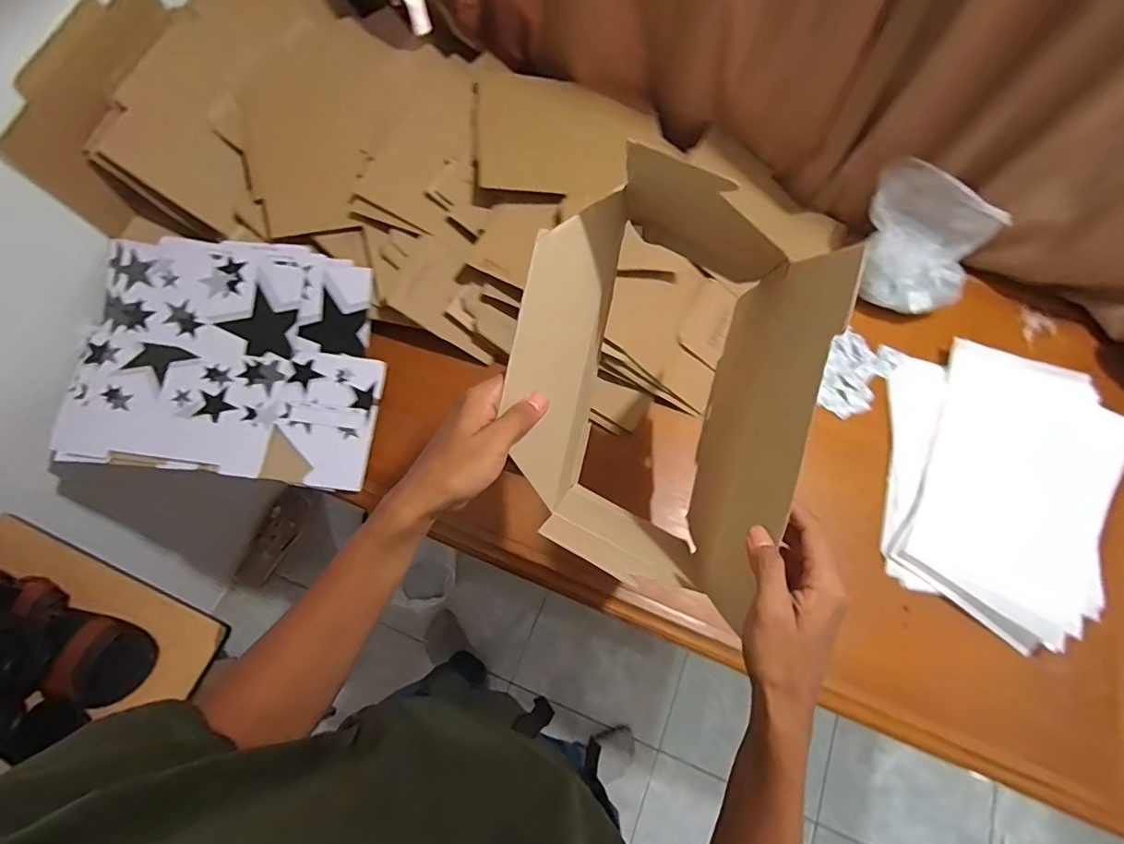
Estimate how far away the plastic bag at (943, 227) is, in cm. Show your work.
Opposite edges: (956, 178), (871, 305)
Real size ≈ 24.3 cm
Size in pixels = √((956 - 871)² + (305 - 178)²) = 153 px
Focal length ≈ 530 px
Depth = focal length × real size / size in pixels = 530 × 24.3 / 153 = 84.2 cm
